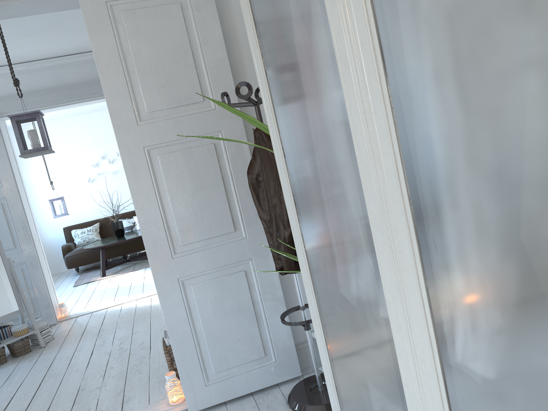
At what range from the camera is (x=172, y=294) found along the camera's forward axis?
2545mm

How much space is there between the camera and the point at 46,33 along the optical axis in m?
4.30

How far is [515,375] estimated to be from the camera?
2.37m

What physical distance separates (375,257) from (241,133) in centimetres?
135

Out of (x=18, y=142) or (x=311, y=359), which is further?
(x=18, y=142)

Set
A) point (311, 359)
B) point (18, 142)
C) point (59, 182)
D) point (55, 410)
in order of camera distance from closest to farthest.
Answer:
1. point (311, 359)
2. point (55, 410)
3. point (18, 142)
4. point (59, 182)

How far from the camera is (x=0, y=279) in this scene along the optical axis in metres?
4.48

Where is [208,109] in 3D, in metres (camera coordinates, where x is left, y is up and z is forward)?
(0.35, 0.56, 2.53)

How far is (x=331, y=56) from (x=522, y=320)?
6.95 ft

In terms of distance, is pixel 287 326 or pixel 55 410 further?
pixel 55 410

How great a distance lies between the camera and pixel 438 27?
106 inches

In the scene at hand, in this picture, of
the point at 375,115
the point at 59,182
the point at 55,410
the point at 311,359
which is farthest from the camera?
the point at 59,182

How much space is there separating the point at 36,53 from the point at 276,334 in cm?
394

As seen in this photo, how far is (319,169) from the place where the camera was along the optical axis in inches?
133

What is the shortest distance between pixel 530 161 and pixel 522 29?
68cm

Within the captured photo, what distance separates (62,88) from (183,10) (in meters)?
3.25

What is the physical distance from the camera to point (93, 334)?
15.0 ft

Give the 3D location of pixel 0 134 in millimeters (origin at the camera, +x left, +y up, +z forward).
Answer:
(2880, 838, 4992)

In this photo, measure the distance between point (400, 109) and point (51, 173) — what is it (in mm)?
7615

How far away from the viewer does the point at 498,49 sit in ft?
8.31

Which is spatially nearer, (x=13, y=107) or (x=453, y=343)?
(x=453, y=343)

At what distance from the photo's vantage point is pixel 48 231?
893cm

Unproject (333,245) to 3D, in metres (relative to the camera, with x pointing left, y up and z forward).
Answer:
(-0.41, -0.22, 3.25)
